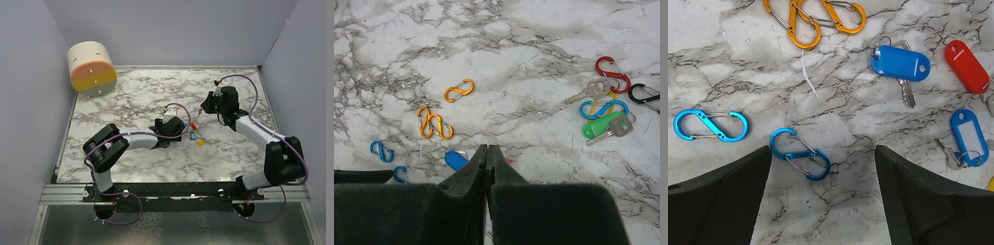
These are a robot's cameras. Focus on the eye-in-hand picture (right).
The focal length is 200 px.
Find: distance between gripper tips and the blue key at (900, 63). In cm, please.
The gap is 8.8 cm.
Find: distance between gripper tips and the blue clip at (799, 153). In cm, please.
The gap is 1.8 cm.
